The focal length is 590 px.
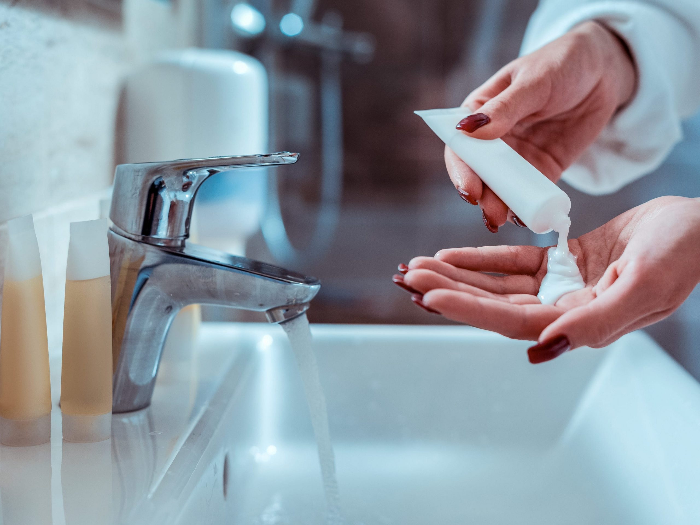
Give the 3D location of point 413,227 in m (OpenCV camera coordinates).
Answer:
(0.15, -0.08, 1.39)

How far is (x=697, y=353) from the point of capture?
1.12 meters

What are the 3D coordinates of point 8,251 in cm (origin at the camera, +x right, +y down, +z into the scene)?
(-18, -1, 31)

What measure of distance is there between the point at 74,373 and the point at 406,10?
1.17 meters

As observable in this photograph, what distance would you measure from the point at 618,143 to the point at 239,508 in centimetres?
49

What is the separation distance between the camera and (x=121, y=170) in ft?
1.18

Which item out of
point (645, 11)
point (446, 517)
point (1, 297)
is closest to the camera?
point (1, 297)

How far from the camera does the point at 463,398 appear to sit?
21.6 inches

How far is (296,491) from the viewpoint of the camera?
463mm

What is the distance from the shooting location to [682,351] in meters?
1.12

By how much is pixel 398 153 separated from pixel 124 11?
0.88m

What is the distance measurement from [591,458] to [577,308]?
0.28m

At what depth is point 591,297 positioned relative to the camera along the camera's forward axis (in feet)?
1.01

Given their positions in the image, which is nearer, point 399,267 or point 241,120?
point 399,267

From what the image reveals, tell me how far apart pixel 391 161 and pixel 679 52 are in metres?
0.83

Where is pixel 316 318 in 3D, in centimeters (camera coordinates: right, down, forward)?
(-8, 13, 132)

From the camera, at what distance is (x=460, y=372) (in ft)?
1.82

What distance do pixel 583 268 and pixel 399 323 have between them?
1.03 metres

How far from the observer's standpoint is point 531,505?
0.46m

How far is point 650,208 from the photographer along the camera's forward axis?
35cm

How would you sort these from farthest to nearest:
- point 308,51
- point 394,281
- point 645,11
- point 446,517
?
point 308,51 > point 645,11 > point 446,517 > point 394,281

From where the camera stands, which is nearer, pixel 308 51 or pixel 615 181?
pixel 615 181
